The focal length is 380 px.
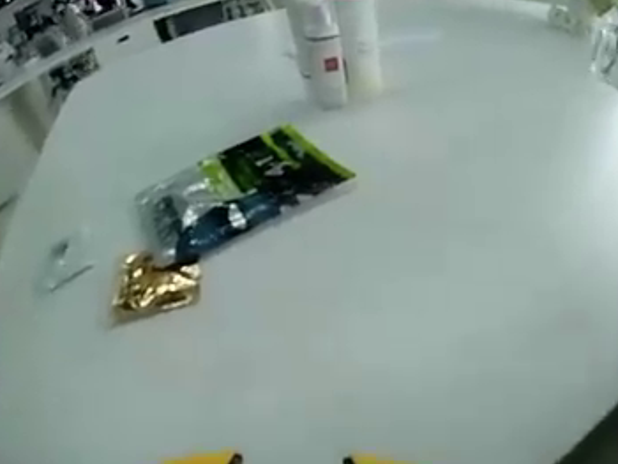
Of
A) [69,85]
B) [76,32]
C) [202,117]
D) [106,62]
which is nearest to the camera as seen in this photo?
[202,117]

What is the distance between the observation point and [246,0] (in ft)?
7.949

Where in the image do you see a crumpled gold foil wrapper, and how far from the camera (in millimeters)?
[154,284], 229 millimeters

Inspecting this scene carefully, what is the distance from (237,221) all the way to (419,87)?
0.287 m

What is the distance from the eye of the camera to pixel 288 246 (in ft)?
0.789

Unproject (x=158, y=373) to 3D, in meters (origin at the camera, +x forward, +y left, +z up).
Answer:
(0.184, 0.084, -0.076)

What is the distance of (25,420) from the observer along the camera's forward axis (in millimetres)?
164

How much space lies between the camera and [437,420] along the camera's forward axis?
14.7cm

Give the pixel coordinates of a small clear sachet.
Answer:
(66, 260)

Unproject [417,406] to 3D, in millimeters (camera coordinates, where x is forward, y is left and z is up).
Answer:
(153, -51, -79)

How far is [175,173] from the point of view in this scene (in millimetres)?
333

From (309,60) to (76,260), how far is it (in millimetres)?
286

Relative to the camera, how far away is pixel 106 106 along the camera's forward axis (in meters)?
0.566

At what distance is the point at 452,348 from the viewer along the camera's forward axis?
0.566 ft

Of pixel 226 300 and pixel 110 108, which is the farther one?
pixel 110 108

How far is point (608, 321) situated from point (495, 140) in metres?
0.199

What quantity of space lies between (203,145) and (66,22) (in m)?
4.932

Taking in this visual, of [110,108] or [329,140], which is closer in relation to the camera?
[329,140]

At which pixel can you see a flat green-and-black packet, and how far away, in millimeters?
(242, 187), 289 millimeters

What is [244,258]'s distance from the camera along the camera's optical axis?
0.783ft
